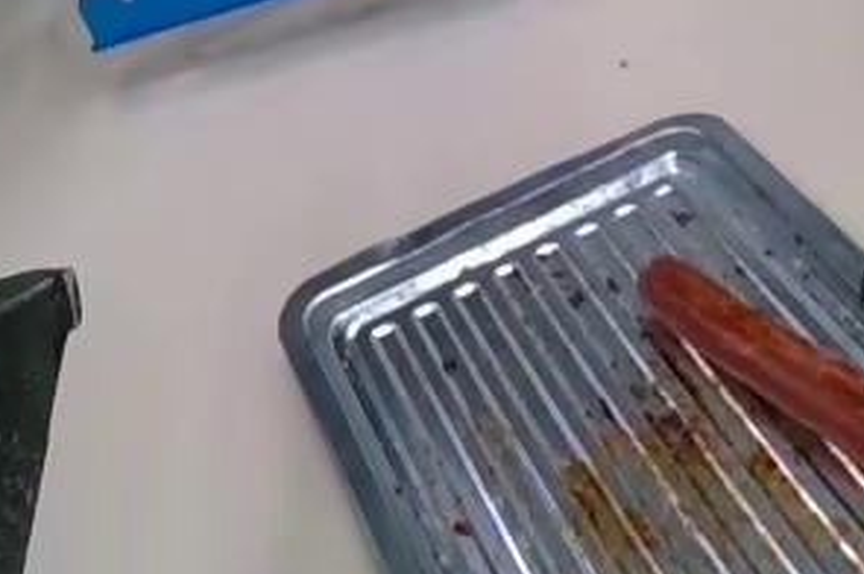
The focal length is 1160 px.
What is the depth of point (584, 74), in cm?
35.8
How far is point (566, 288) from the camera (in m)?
0.294
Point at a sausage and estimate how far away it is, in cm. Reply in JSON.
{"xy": [824, 390], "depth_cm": 23.8}
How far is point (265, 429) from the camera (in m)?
0.307
